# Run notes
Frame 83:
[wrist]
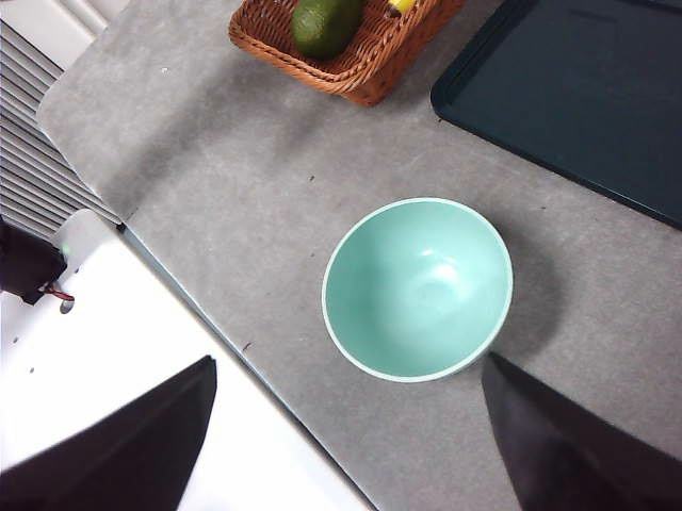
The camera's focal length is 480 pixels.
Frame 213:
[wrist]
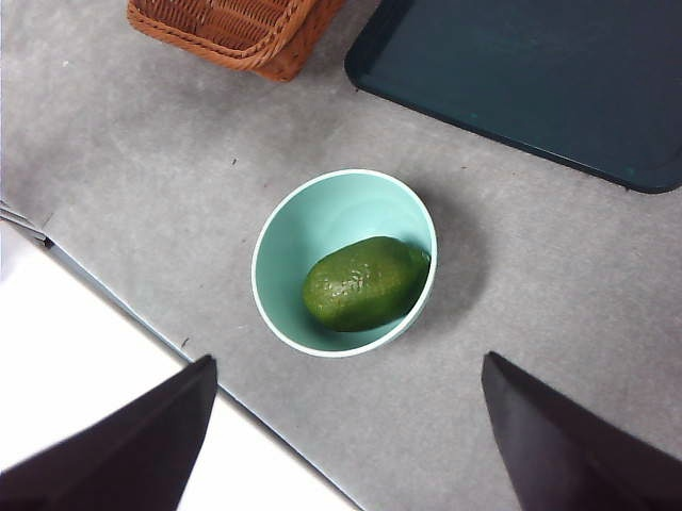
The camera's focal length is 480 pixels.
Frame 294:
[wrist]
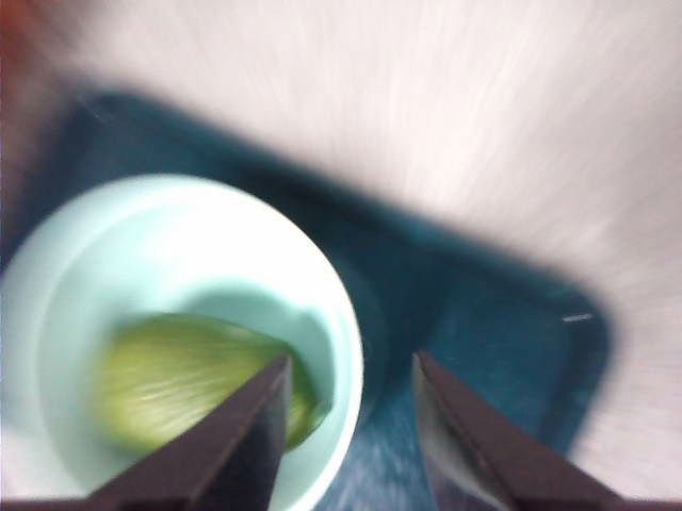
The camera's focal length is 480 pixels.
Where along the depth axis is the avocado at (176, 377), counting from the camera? 15.3 cm
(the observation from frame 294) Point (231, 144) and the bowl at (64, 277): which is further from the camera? Point (231, 144)
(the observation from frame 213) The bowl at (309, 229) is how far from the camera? 33.9 cm
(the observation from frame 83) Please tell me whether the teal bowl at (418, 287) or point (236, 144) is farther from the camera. Point (236, 144)
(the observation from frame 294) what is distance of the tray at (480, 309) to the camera 19.3 cm
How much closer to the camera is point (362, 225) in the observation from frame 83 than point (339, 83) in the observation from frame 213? 8.2 cm
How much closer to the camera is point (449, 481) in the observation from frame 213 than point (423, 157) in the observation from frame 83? 11.4 cm
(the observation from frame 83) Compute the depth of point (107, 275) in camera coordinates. 49.3 cm
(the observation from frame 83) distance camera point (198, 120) 53.7 cm
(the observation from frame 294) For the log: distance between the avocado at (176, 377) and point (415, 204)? 11.2 cm
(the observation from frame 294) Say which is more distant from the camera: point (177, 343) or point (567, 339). Point (567, 339)
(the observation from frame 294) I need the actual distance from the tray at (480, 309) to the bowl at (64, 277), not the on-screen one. 15.5 cm
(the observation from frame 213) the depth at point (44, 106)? 54.9 cm
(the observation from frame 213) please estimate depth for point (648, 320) 27.5 cm
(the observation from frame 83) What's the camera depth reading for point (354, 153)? 43.0 cm
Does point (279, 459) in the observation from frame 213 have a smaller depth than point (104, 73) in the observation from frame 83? Yes
